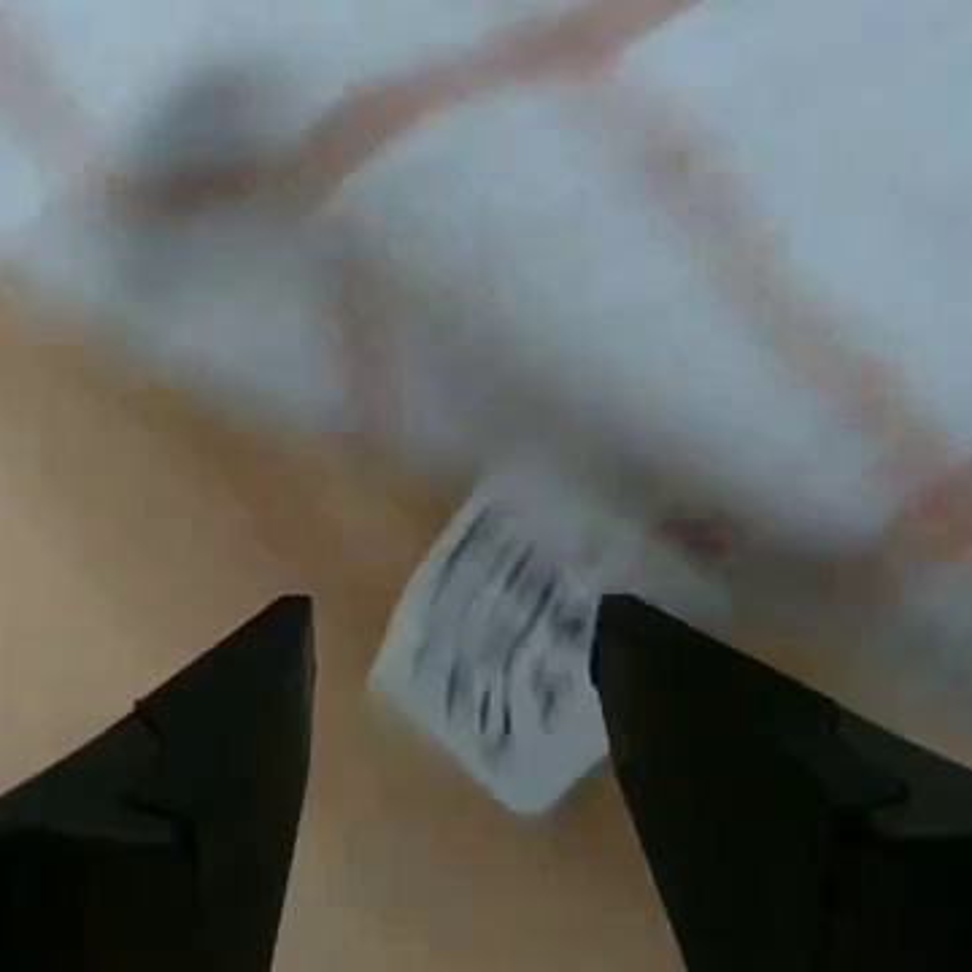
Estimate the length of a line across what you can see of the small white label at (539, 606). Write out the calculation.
Physical size ≈ 4.2 cm
Edge pixels: (458, 760), (593, 505)
Size in pixels = √((593 − 458)² + (760 − 505)²) = 289 px
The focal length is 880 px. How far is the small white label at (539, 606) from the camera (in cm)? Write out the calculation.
Distance from the camera = focal length × physical size ÷ size in pixels = 880 × 4.2 ÷ 289 = 12.8 cm
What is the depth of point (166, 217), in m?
0.145
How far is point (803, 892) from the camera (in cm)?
6.4
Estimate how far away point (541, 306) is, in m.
0.123
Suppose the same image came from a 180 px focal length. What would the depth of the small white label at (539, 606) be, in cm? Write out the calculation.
Distance from the camera = focal length × physical size ÷ size in pixels = 180 × 4.2 ÷ 289 = 2.6 cm
